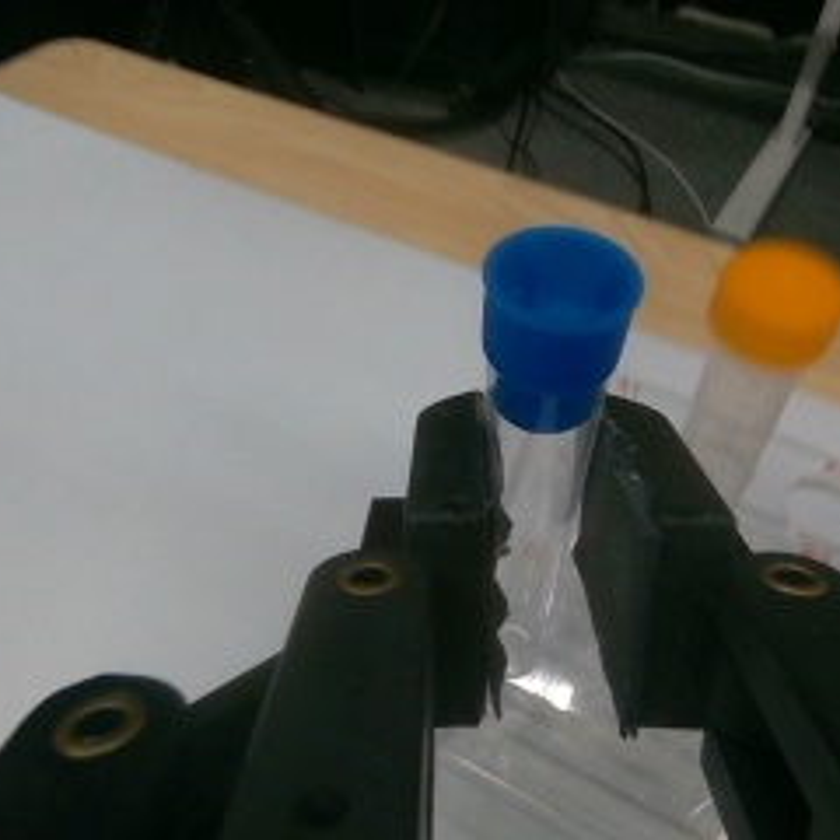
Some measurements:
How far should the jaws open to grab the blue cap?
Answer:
around 12 mm
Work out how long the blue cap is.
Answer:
around 19 mm
